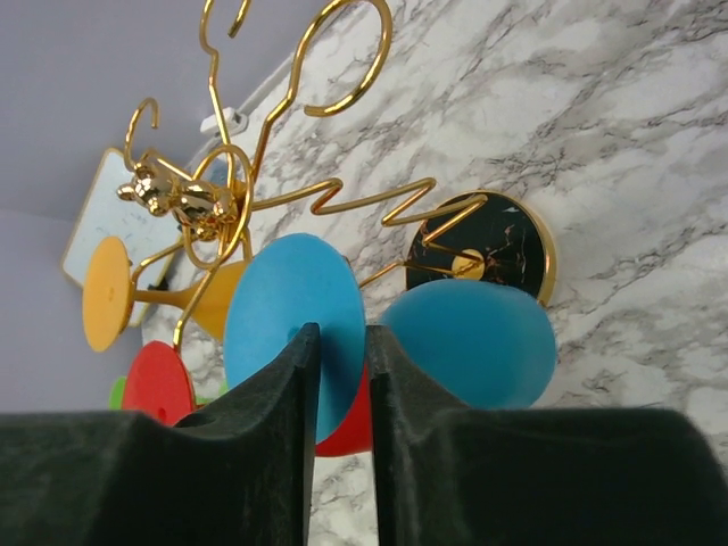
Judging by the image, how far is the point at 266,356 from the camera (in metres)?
0.161

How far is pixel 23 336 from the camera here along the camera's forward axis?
0.826m

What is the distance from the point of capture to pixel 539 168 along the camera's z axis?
1.390ft

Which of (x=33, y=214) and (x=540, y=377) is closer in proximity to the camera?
(x=540, y=377)

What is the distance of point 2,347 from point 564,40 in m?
0.988

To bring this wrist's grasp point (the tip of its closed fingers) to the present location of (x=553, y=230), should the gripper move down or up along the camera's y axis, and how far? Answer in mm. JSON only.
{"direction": "up", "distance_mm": 59}

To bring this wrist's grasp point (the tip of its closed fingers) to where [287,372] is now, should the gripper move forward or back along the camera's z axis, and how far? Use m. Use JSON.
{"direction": "back", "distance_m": 0.051}

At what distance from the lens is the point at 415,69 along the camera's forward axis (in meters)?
0.542

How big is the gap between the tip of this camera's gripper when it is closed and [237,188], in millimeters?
124

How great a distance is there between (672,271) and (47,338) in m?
1.000

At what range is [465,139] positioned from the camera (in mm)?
482

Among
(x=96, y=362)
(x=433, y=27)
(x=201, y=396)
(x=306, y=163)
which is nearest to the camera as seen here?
(x=433, y=27)

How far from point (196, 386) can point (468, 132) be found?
62.8 cm

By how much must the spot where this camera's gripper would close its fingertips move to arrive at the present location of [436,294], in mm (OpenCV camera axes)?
(41, -9, 70)

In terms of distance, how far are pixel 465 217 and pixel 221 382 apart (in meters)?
0.495

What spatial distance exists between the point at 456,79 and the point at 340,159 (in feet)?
0.609

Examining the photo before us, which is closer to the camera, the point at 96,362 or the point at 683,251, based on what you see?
the point at 683,251

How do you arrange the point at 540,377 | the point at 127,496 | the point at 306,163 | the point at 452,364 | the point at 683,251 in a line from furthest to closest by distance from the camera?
the point at 306,163, the point at 683,251, the point at 540,377, the point at 452,364, the point at 127,496

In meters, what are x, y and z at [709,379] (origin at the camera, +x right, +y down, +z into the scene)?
(0.248, 0.075, 0.320)

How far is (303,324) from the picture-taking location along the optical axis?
0.151 meters

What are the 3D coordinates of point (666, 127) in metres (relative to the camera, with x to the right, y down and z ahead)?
(0.243, -0.119, 0.358)

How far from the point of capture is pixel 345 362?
5.40 inches

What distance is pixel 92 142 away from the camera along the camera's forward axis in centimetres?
80.6

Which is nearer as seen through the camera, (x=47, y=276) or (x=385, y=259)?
(x=385, y=259)

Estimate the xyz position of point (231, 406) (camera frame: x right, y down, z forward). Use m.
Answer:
(-0.024, 0.024, 0.080)

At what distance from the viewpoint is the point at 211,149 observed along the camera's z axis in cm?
87.7

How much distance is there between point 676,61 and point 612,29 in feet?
0.220
